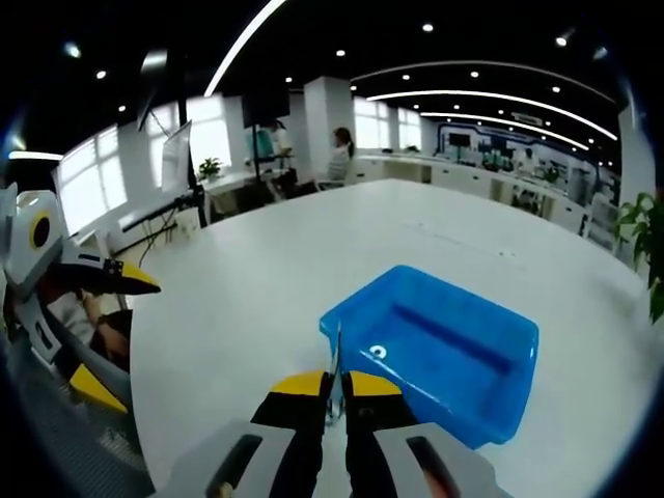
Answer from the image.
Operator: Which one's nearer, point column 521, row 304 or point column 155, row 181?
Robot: point column 521, row 304
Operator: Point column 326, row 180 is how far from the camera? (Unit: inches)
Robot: approx. 82 in
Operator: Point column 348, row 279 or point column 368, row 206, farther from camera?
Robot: point column 368, row 206
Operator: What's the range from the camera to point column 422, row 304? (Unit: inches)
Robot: approx. 9 in
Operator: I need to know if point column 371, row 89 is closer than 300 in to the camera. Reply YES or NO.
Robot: YES
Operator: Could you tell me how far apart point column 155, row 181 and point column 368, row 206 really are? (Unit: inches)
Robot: approx. 164 in
